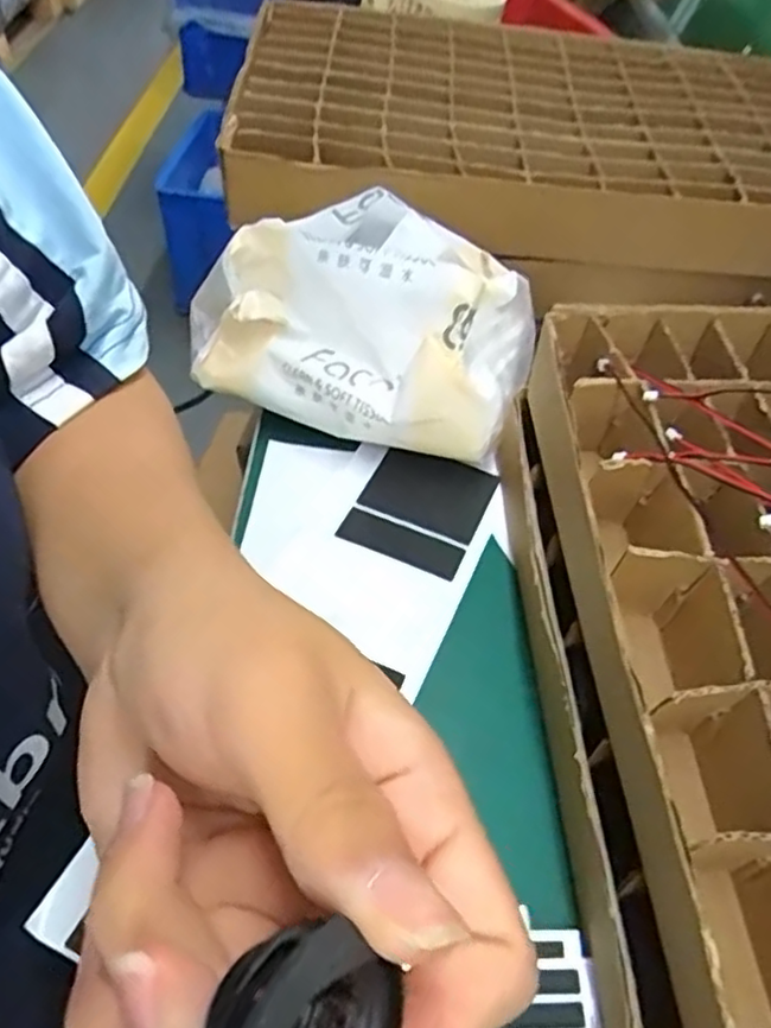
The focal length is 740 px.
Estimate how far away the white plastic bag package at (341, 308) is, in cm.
38.2
